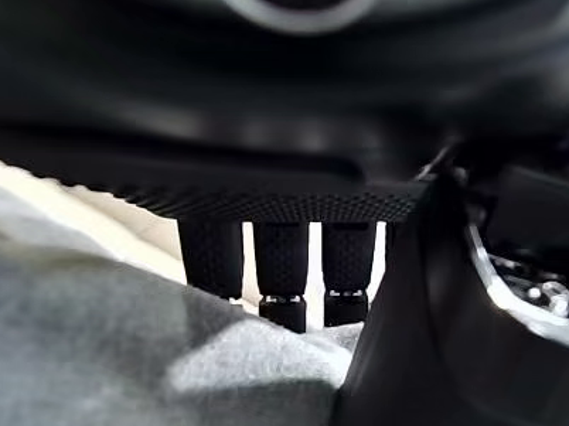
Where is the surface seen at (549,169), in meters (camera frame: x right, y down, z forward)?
(0.039, -0.007, 0.061)

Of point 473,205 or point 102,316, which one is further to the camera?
point 102,316

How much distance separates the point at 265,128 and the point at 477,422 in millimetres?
55

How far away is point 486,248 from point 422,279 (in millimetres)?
14

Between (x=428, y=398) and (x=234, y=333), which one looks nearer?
(x=428, y=398)

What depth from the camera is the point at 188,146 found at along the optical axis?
68 mm

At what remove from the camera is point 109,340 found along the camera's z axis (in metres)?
0.100

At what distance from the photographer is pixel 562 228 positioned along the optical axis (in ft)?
0.209

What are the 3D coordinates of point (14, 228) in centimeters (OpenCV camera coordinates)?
(-5.8, 0.4, 10.2)

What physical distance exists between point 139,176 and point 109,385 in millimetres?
53

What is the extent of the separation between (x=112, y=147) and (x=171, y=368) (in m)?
0.057

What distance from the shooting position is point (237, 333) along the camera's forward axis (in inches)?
4.23

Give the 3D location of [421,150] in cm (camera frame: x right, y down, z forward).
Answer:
(2.1, -1.0, 6.6)

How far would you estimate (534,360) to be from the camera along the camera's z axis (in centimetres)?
5.5

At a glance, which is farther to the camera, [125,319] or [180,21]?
[125,319]

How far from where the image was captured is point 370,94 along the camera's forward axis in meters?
0.057

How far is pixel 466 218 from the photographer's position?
2.54 inches

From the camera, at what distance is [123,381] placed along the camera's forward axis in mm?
99

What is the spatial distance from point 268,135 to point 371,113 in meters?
0.015

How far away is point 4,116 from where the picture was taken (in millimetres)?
65

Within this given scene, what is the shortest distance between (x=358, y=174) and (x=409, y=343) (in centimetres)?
3.0
